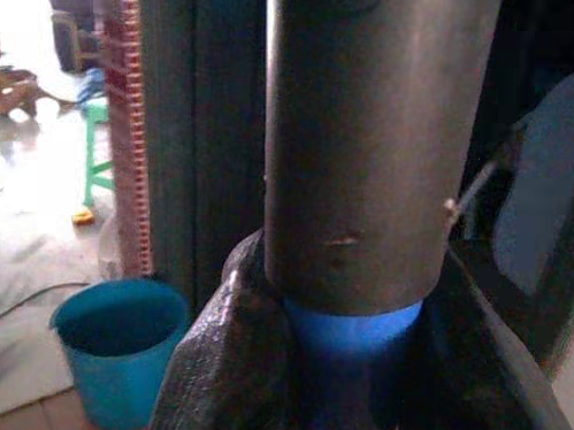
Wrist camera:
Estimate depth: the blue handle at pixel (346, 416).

7.3cm or so.

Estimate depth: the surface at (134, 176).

104.5cm or so.

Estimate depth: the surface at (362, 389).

7.0cm or so.

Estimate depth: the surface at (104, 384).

90.4cm or so.

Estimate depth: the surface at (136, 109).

96.8cm or so.

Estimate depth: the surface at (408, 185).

5.6cm or so.

